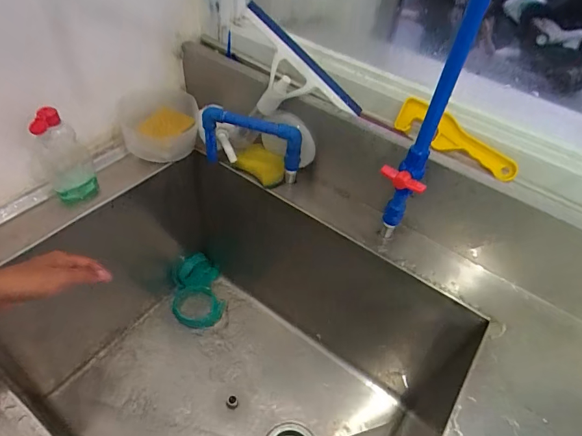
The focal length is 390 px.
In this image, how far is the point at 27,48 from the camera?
1.846 ft

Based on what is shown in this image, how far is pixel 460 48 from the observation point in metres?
0.43

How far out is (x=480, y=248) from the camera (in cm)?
65.3

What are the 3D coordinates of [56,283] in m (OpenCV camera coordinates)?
(-0.279, 0.079, 0.469)

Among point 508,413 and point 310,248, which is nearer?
point 508,413

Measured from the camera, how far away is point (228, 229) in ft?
2.78

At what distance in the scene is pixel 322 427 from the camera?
0.82m

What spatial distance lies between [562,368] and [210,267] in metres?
0.74

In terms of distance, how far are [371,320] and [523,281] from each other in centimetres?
29.9

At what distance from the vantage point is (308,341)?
0.93 m

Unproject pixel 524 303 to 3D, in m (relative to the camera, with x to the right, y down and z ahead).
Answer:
(0.368, 0.134, 0.619)

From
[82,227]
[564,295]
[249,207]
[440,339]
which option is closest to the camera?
[564,295]

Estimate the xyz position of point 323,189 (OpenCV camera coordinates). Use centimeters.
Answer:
(5.9, -5.2, 72.4)

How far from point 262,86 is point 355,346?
58.6cm

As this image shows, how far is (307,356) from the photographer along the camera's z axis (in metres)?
0.91

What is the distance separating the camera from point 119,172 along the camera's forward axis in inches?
28.03

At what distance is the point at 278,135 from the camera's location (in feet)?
2.20

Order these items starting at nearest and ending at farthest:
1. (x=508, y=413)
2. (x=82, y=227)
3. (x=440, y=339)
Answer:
(x=508, y=413) < (x=440, y=339) < (x=82, y=227)

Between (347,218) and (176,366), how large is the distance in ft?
1.68

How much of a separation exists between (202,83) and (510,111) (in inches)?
24.86

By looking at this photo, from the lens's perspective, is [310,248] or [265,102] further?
[310,248]

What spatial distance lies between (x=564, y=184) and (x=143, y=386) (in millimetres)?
867

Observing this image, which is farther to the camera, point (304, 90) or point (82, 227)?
point (82, 227)
